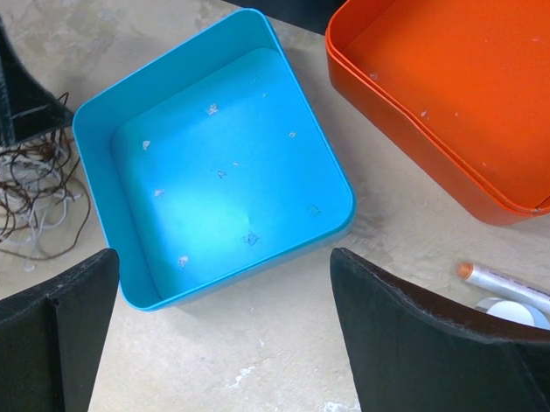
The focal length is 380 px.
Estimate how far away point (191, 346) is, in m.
0.325
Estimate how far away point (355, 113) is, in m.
0.306
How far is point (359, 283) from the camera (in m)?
0.116
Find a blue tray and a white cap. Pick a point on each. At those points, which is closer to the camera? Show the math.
Blue tray: pixel (103, 176), depth: about 33.9 cm
White cap: pixel (514, 310), depth: about 23.3 cm
Compare the depths: 23.3 < 33.9
Closer: white cap
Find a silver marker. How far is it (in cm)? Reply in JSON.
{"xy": [518, 287], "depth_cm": 24.8}
